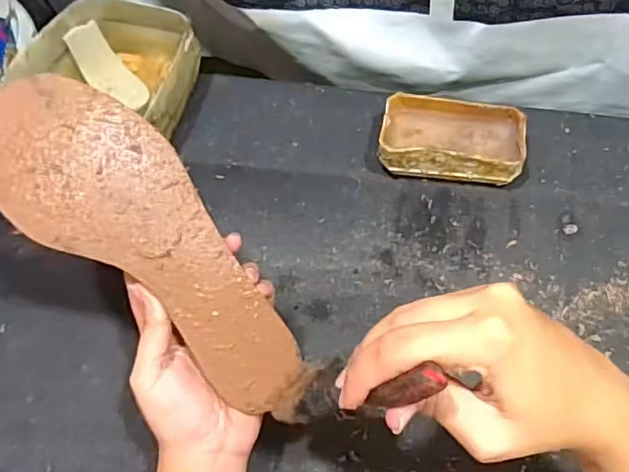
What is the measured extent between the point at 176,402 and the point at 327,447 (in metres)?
0.124

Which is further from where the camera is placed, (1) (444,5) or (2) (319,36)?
(2) (319,36)

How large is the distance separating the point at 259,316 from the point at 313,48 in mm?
440

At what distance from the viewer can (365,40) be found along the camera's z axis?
0.687 meters

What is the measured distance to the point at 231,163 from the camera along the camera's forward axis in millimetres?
537

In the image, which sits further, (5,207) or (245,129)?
(245,129)

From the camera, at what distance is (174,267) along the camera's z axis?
1.191 feet

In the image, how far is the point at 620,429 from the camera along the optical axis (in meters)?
0.249

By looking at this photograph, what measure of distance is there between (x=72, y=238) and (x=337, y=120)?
0.261 m

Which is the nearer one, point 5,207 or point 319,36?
point 5,207

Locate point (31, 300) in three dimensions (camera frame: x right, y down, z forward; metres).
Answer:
(-0.207, 0.044, 0.503)

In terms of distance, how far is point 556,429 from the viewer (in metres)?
0.238

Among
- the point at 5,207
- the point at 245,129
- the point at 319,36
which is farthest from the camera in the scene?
the point at 319,36

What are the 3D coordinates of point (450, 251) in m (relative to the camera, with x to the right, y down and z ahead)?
(0.124, 0.012, 0.496)

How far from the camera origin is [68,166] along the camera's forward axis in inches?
14.28

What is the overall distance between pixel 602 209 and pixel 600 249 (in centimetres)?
3.6

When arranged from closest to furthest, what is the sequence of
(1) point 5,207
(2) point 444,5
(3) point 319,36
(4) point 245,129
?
(1) point 5,207 → (4) point 245,129 → (2) point 444,5 → (3) point 319,36

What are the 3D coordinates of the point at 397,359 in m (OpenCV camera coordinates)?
(0.036, 0.049, 0.238)

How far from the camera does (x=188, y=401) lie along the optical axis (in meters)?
0.360

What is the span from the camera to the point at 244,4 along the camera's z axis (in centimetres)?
66.9

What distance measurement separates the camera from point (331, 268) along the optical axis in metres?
0.515

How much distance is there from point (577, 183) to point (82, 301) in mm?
421

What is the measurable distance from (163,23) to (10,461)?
0.364m
